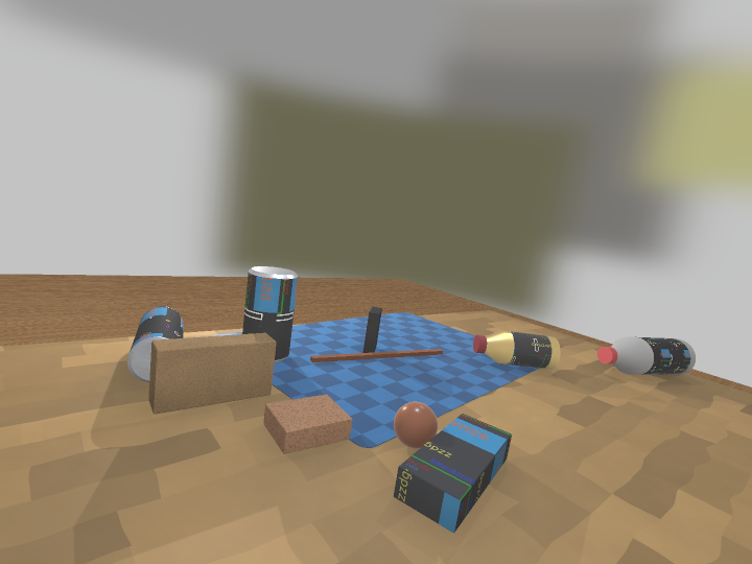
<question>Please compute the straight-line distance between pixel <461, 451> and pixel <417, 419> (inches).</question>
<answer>2</answer>
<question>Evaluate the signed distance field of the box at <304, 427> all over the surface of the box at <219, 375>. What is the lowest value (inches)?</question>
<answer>2</answer>
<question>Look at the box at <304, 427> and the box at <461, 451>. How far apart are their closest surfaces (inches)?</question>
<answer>3</answer>
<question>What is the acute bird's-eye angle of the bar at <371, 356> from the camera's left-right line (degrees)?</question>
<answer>29</answer>
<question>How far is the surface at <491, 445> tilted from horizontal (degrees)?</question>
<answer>0</answer>
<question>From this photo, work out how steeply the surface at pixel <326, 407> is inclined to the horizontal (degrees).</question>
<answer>0</answer>
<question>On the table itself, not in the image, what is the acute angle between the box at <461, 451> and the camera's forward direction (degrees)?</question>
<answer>34</answer>
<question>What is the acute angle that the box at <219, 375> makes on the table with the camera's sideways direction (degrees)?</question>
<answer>37</answer>
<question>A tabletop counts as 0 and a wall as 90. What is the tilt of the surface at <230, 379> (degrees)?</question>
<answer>90</answer>
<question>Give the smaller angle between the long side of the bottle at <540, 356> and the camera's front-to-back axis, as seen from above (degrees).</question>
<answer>85</answer>
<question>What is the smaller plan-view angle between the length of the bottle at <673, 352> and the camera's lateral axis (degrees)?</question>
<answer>20</answer>
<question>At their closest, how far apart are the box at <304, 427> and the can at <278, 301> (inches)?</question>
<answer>5</answer>
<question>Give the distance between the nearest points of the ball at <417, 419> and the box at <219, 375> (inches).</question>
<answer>6</answer>
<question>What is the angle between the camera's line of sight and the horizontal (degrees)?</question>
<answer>9</answer>
